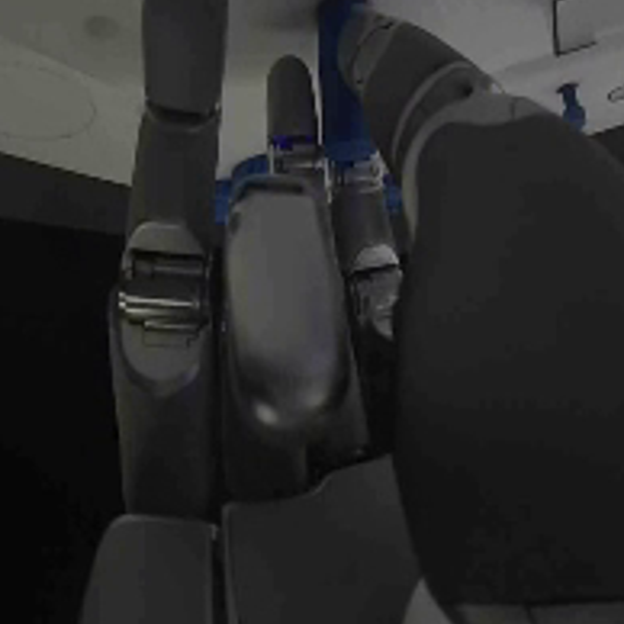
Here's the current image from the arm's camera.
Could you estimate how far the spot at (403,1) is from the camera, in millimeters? Approx. 116 millimeters.
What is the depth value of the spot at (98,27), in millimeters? Approx. 112 millimeters.
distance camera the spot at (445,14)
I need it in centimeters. Approx. 13.6 centimeters.
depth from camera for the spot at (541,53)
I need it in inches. Approx. 6.5 inches.
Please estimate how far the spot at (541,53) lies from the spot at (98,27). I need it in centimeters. Approx. 18.4 centimeters.
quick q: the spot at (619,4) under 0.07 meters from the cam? Nope.
